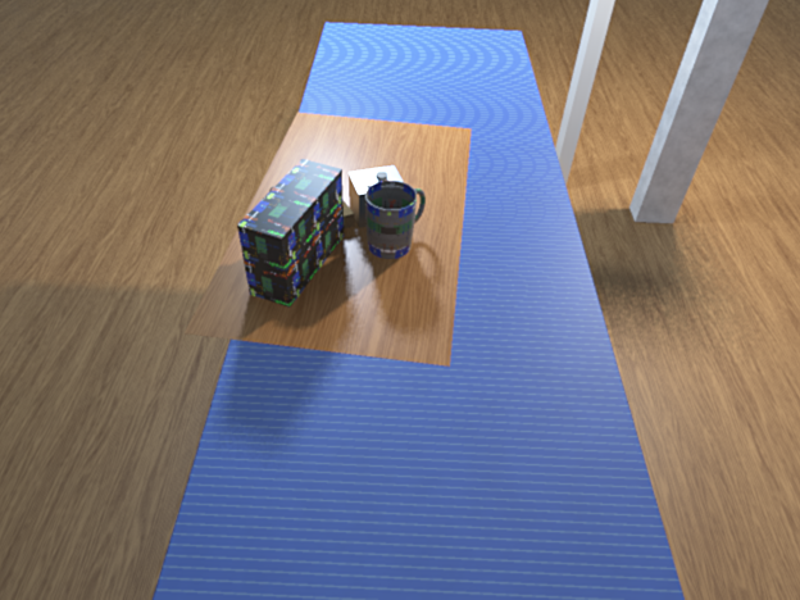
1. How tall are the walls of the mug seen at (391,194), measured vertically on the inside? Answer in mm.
101 mm.
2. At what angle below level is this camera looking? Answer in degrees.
45°.
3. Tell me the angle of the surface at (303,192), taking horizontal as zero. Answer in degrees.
0°.
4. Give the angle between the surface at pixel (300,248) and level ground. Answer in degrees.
90°.
